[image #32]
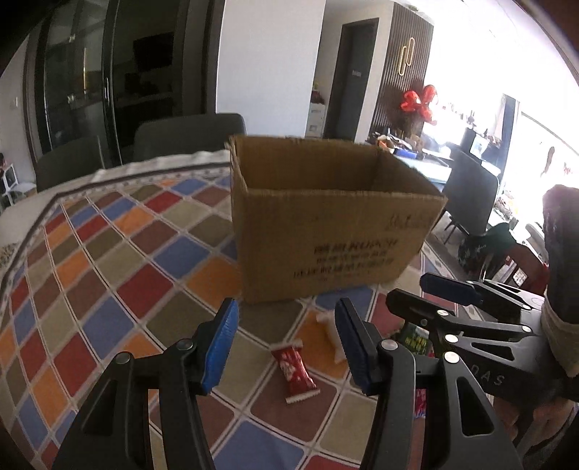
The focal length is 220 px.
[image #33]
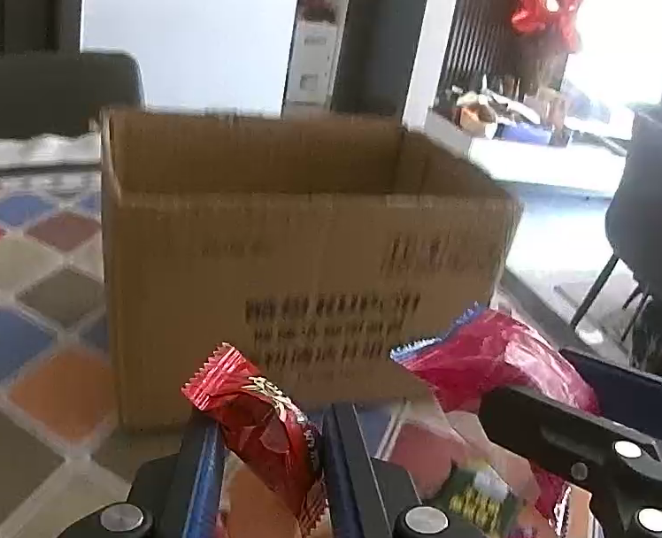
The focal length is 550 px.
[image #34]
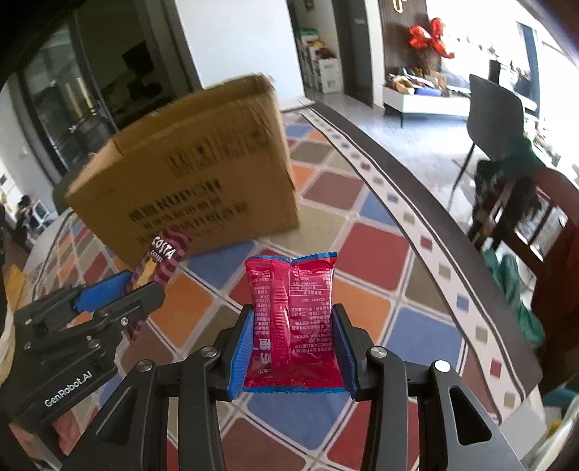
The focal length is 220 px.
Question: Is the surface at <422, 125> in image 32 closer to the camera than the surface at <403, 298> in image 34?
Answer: no

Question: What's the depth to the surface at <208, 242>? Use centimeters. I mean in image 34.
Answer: 23.3 cm

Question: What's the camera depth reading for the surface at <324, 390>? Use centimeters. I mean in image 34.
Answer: 9.7 cm

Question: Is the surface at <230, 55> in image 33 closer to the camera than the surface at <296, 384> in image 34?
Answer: no

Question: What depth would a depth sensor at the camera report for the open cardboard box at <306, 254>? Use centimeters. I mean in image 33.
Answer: 25.9 cm

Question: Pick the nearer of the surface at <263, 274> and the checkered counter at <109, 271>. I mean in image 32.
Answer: the surface at <263, 274>

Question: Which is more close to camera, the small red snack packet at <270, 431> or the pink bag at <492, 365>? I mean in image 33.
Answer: the small red snack packet

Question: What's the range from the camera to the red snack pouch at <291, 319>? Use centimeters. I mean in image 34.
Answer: 10.8 cm

